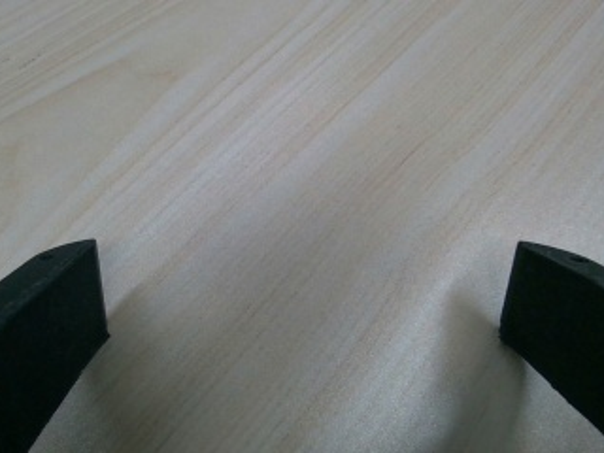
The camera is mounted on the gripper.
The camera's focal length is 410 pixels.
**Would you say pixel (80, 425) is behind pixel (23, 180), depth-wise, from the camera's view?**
no

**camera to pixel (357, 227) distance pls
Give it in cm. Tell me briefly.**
Roughly 11.3 cm.

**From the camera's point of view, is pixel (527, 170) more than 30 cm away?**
no

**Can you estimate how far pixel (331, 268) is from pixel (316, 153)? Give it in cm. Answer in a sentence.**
That's roughly 3.6 cm.

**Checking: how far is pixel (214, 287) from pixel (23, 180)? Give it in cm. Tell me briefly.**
Estimated: 6.6 cm.

